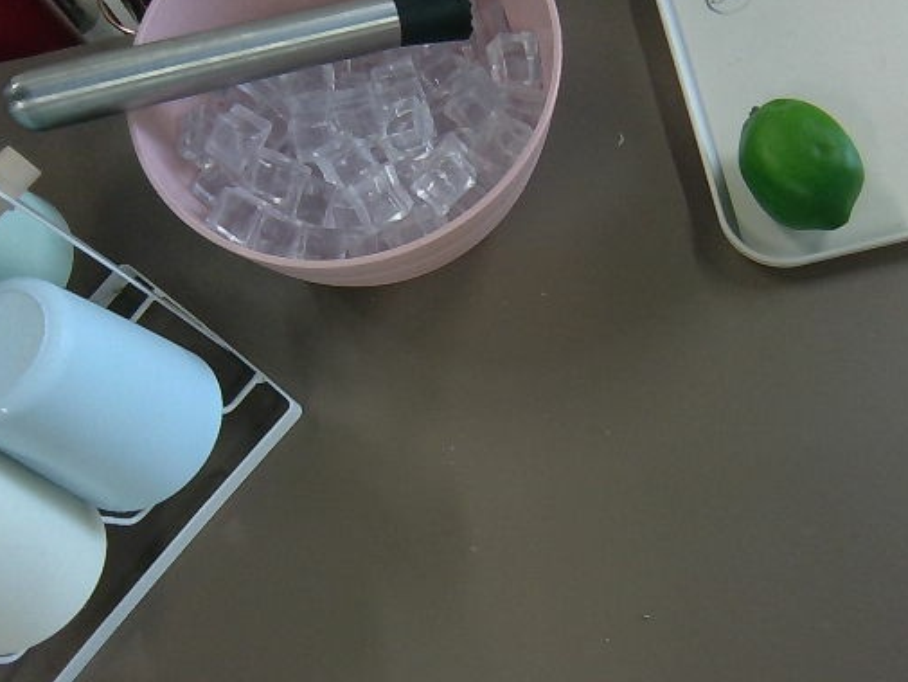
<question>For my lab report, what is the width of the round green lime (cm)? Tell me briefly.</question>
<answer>6.3 cm wide.</answer>
